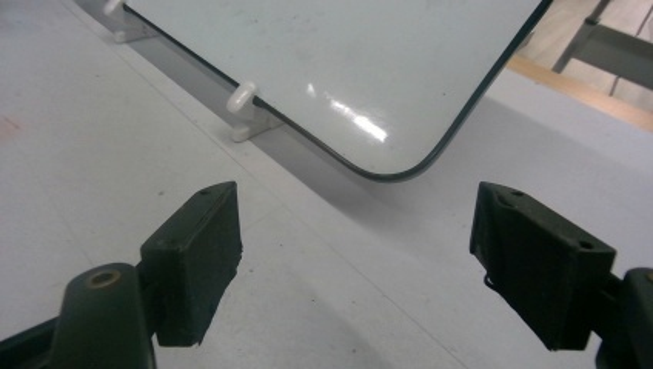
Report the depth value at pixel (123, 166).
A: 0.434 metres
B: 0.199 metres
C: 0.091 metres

B

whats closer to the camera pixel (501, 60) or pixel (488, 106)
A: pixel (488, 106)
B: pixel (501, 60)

B

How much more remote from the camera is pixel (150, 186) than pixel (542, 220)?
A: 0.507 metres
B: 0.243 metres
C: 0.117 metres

C

